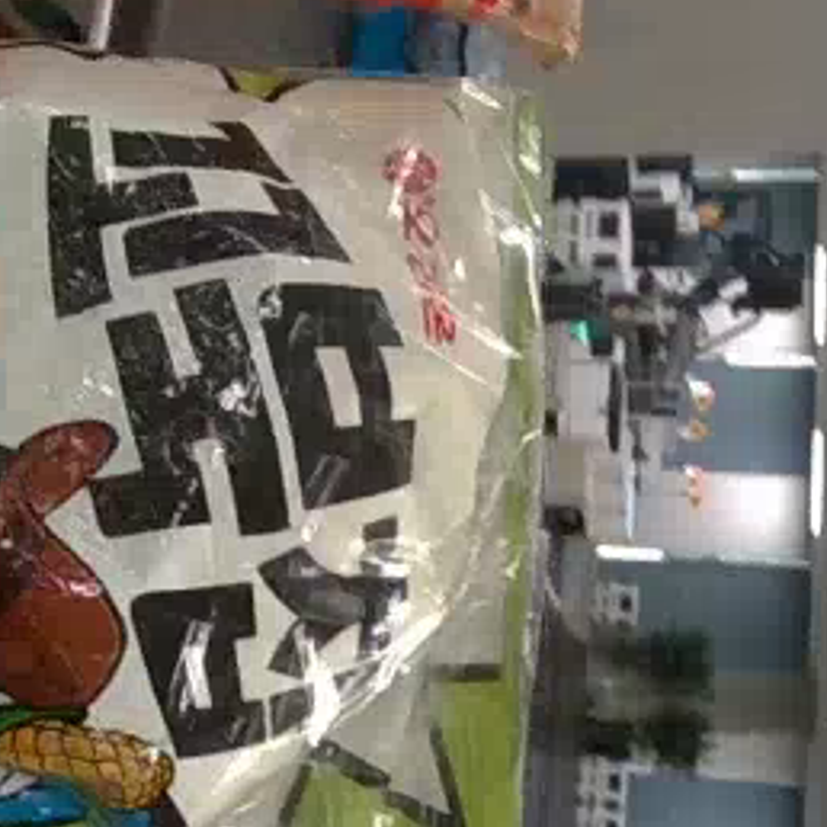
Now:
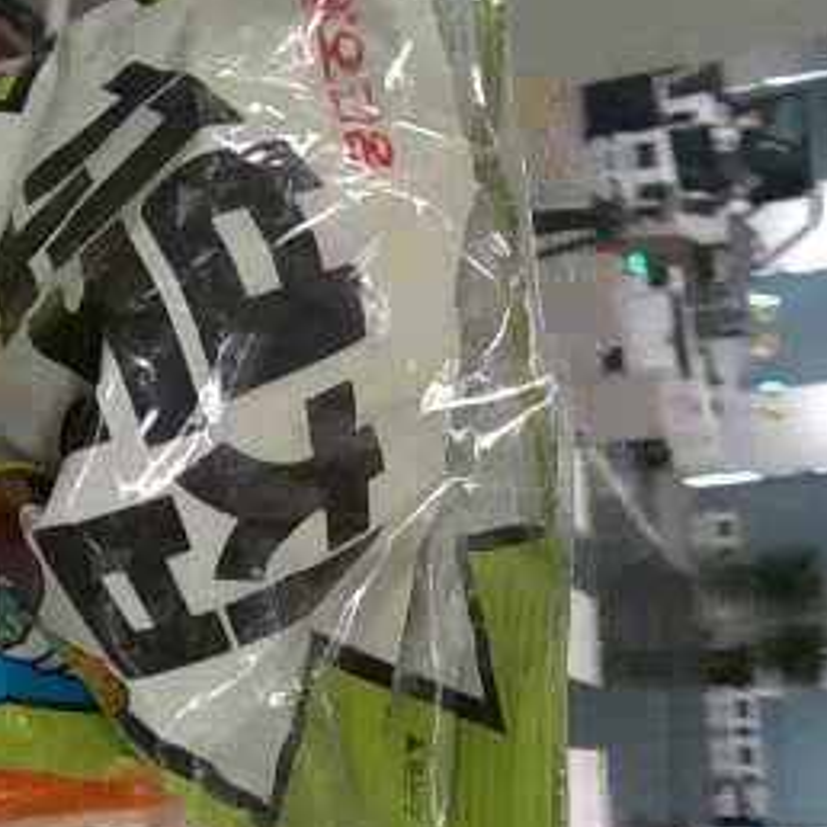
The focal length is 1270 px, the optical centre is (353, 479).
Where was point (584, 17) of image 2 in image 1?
[586, 88]
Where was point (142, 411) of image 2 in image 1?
moved
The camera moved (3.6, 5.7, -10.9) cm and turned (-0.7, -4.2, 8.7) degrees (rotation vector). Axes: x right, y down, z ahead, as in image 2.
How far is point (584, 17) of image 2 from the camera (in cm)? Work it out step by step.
In image 1: (586, 88)
Lens distortion: small
With the camera's turn undone = (586, 88) rotated by (0.7, 4.2, -8.7) degrees = (620, 27)
Disparity in x = 620 - 584 = 36 px
Pixels from centre = 620 - 353 = 267 px
Depth = (focal length * move right - pixels from centre * move ahead) / disparity = (1270 * 3.6 - 267 * (-10.9)) / 36 = (4572 - (-2910.3)) / 36 = 7482.3 / 36 = 207.8 cm
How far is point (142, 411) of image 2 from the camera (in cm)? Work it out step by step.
In image 1: it moved, so can't triangulate
Depth: about 16.1 cm
